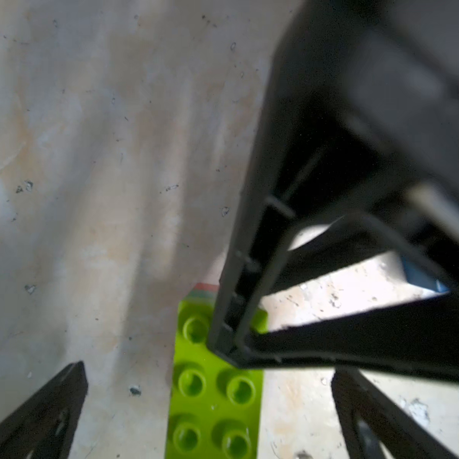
<question>the lime-green brick seen at (212,416) relative to the jaws, all three axes please
Measure in centimeters. No need to be exact.</question>
<answer>Roughly 0 centimeters left, 1 centimeter down and 1 centimeter back.</answer>
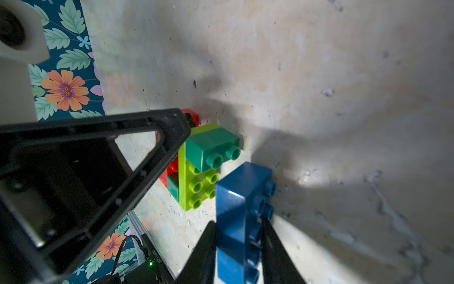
<question>the blue brick seen at (242,186) relative to the jaws, all three axes please
Measure in centimeters. No need to be exact.</question>
<answer>Roughly 0 centimeters right, 3 centimeters up and 0 centimeters forward.</answer>
